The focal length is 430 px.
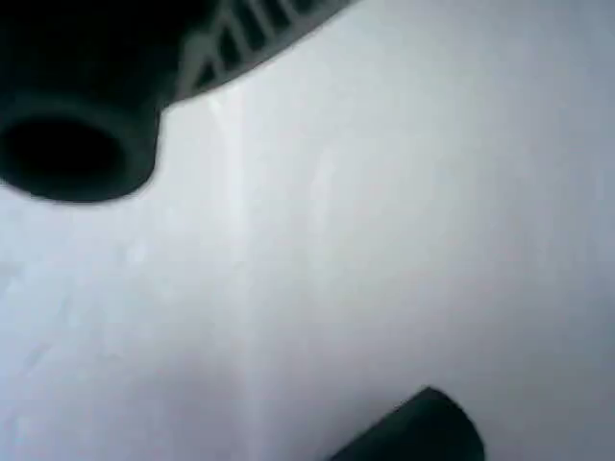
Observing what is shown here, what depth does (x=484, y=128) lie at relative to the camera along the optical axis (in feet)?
0.655

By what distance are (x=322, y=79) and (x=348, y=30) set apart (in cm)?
2.4

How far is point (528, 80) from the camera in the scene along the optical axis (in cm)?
19.6

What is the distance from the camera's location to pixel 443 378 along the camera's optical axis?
0.221 metres

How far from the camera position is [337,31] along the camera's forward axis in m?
0.193

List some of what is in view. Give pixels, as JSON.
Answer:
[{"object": "black sleeve", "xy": [78, 143]}]

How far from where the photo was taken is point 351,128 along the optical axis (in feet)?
0.657

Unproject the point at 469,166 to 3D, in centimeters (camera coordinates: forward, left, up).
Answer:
(20.3, -7.1, 3.0)

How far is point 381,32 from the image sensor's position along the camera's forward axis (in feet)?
0.632

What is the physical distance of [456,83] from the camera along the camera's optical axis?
0.196m

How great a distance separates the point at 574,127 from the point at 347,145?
10.4 cm

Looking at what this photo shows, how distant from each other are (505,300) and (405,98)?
0.358ft

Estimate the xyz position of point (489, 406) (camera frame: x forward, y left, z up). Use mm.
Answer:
(223, -88, -90)

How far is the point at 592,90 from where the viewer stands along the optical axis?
19.6cm

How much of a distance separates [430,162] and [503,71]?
5.0cm
